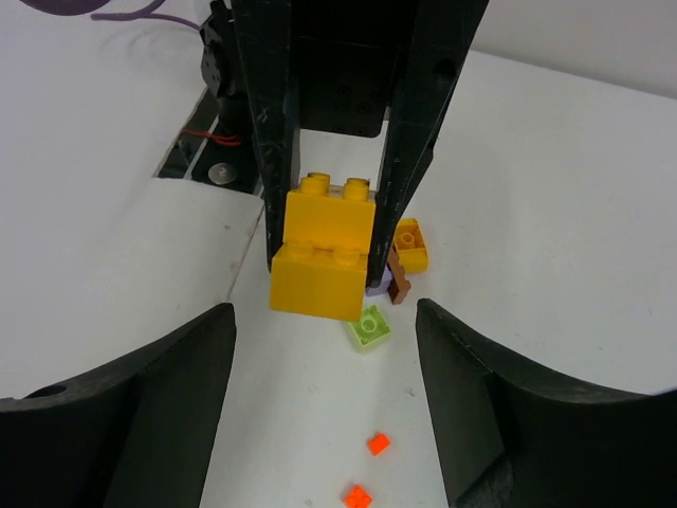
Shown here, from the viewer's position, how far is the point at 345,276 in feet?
0.47

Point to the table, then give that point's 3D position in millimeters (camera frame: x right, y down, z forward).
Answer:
[550,212], at (248, -53, 491)

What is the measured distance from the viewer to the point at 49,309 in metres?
0.37

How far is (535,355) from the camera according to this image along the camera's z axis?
0.40 metres

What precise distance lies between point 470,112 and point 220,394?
1.789 feet

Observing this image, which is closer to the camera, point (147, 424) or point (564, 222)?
point (147, 424)

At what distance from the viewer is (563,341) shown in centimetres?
40.7

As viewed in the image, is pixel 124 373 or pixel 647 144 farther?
pixel 647 144

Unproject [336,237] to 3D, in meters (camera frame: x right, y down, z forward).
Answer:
(-0.001, -0.007, 0.154)

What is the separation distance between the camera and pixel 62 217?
42.2 cm

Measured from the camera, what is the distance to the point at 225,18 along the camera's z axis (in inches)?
14.21

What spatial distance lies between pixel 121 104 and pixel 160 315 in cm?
29.9

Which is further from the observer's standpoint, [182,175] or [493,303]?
[182,175]

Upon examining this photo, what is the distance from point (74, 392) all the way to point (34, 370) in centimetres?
34.8

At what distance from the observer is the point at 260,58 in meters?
0.14

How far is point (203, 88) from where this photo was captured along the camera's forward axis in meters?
0.54

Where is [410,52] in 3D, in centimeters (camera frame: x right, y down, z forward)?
(2.3, -6.8, 13.8)

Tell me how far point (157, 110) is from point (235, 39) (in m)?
0.20
